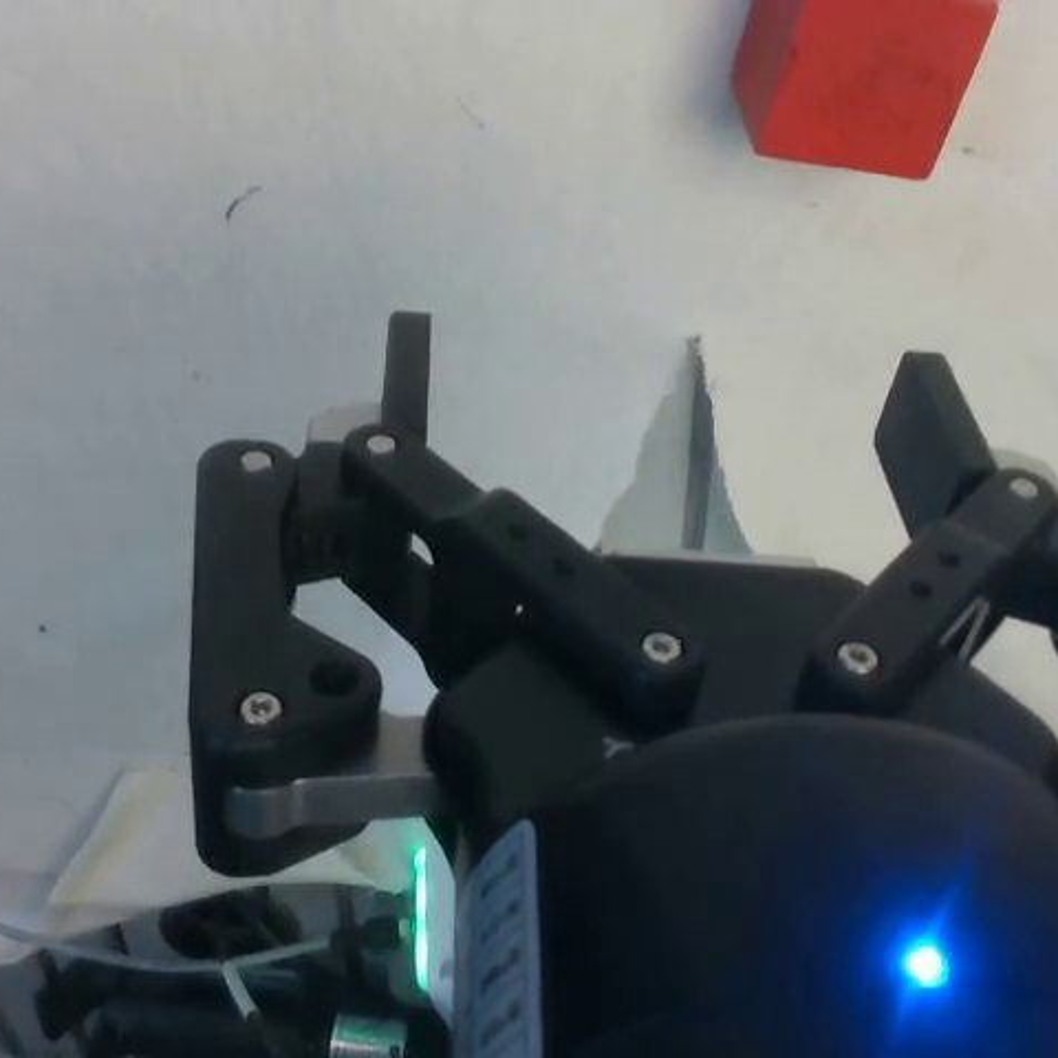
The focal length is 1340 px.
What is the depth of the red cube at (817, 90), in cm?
37.2
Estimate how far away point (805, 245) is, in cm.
43.4
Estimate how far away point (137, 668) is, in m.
0.561
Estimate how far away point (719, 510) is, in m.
0.494
